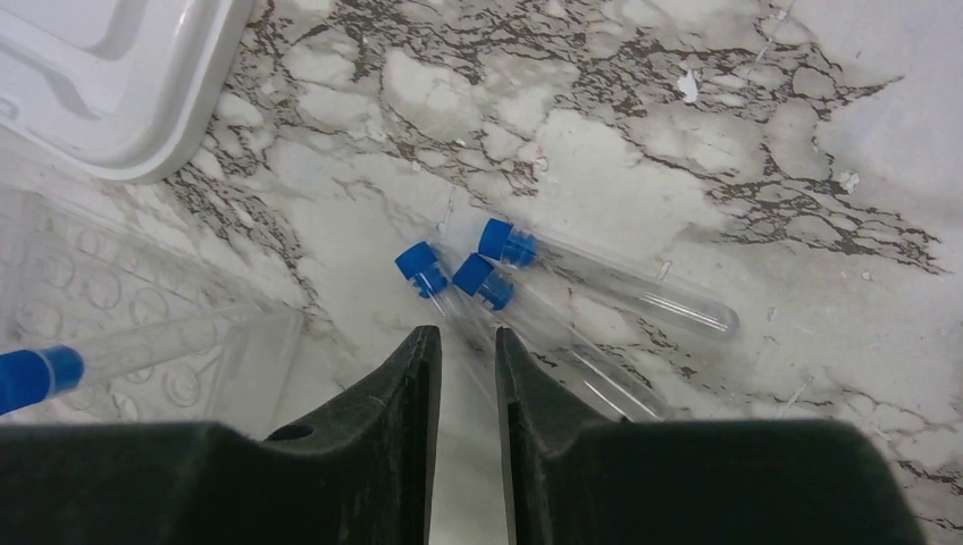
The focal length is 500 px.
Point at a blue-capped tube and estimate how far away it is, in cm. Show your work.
Position in the image: (516, 246)
Edge pixels: (483, 234), (736, 331)
Size in pixels = sqrt((736 - 483)**2 + (331 - 234)**2) = 271 px
True size ~ 8.7 cm
Distance from the camera = focal length * true size / size in pixels = 500 * 8.7 / 271 = 16.1 cm
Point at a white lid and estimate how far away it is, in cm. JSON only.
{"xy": [115, 65], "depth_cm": 17.3}
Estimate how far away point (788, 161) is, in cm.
14.9
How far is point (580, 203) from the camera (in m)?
0.162
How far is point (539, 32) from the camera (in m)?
0.159
